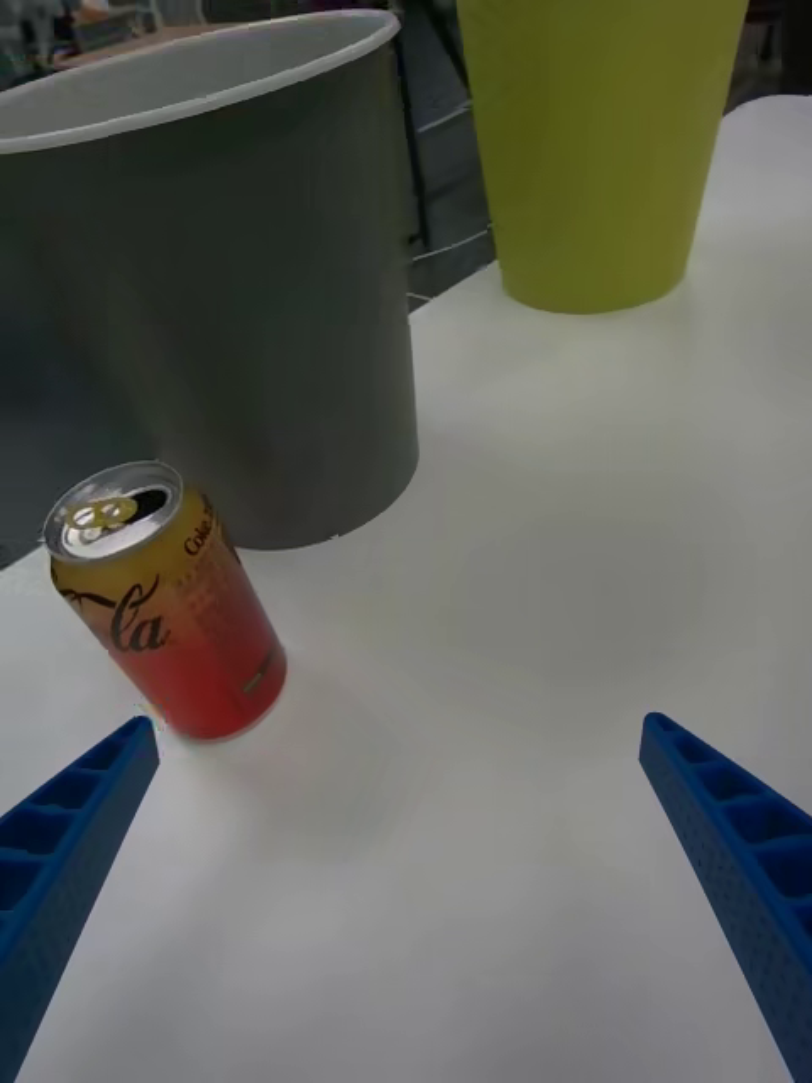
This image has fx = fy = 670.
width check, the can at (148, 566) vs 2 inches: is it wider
yes

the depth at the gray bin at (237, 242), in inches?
10.5 inches

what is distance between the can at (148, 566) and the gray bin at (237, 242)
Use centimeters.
13.5 centimeters

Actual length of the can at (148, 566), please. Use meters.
0.128 meters

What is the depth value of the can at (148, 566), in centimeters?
23.5 centimeters

